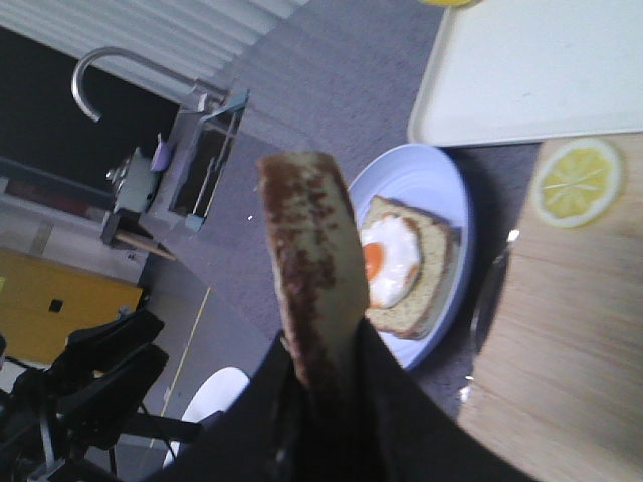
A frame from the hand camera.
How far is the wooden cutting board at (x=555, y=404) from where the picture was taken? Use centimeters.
27.2
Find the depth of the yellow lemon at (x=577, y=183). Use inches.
11.9
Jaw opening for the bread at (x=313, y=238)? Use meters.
0.018
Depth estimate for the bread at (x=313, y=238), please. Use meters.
0.094
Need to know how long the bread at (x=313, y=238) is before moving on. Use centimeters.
5.2
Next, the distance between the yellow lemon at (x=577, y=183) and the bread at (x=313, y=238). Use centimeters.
26.3
